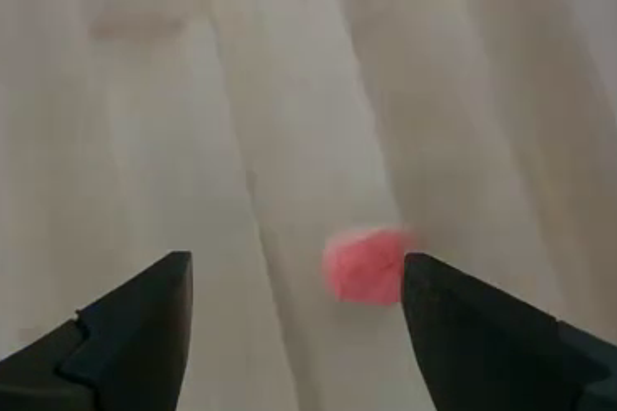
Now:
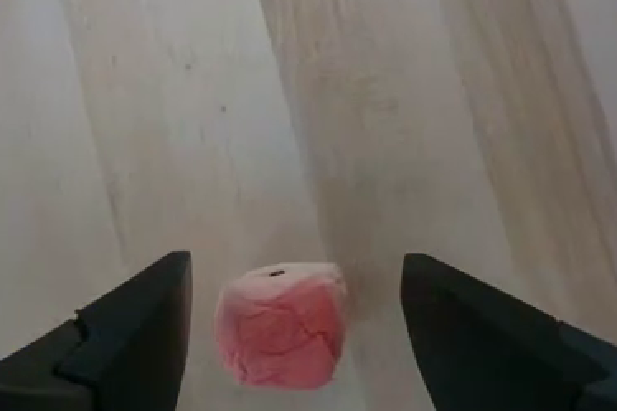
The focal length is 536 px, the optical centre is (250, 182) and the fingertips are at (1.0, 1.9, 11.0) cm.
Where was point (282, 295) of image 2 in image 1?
[366, 246]
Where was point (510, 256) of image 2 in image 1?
[535, 225]
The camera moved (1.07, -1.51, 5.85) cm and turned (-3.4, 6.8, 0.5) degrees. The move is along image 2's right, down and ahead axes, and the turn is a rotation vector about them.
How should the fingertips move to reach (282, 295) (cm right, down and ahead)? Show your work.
Match in image 1: (366, 246)
Lens distortion: small
Corrected for the turn = (366, 246) rotated by (3.4, -6.8, -0.5) degrees = (301, 212)
Parallax in y = 212 - 295 = -83 px
Pixels from centre = 212 - 182 = 30 px
Depth = (focal length * move down - pixels from centre * move ahead) / parallax = (536 * (-1.51) - 30 * 5.85) / (-83) = (-809.36 - 175.5) / (-83) = -984.86 / (-83) = 11.9 cm
Right of the camera = (x - centre x) * depth / focal length = (282 - 250) * 11.9 / 536 = 0.7 cm
Down from the camera = (y - centre y) * depth / focal length = (295 - 182) * 11.9 / 536 = 2.5 cm
Offset = (right, down, depth) - fingertips = (0.7, 2.5, 11.9) - (1.0, 1.9, 11.0) = (-0.3, 0.6, 0.9) cm
Between the fingers? maybe
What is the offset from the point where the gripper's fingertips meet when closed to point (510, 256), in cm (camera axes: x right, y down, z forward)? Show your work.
Match in image 1: (535, 225)
Lens distortion: small
Corrected for the turn = (535, 225) rotated by (3.4, -6.8, -0.5) degrees = (457, 190)
Parallax in y = 190 - 256 = -66 px
Pixels from centre = 190 - 182 = 8 px
Depth = (focal length * move down - pixels from centre * move ahead) / parallax = (536 * (-1.51) - 8 * 5.85) / (-66) = (-809.36 - 46.8) / (-66) = -856.16 / (-66) = 13.0 cm
Right of the camera = (x - centre x) * depth / focal length = (510 - 250) * 13.0 / 536 = 6.3 cm
Down from the camera = (y - centre y) * depth / focal length = (256 - 182) * 13.0 / 536 = 1.8 cm
Offset = (right, down, depth) - fingertips = (6.3, 1.8, 13.0) - (1.0, 1.9, 11.0) = (5.3, -0.1, 2.0) cm
Between the fingers? no
